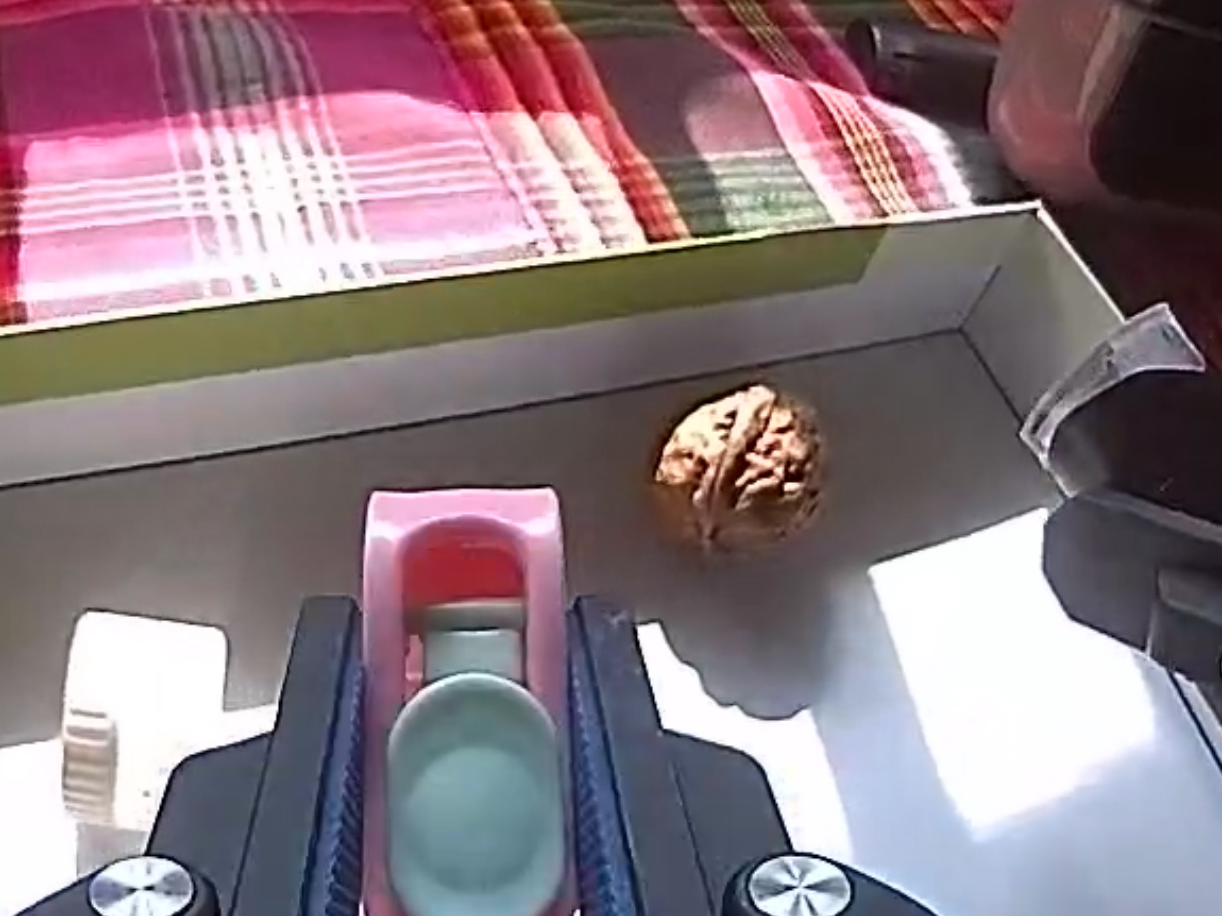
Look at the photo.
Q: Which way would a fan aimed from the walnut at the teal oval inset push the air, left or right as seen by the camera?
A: left
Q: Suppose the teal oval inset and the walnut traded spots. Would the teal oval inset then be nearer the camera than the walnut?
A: no
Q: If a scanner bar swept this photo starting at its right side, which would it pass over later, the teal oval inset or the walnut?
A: the teal oval inset
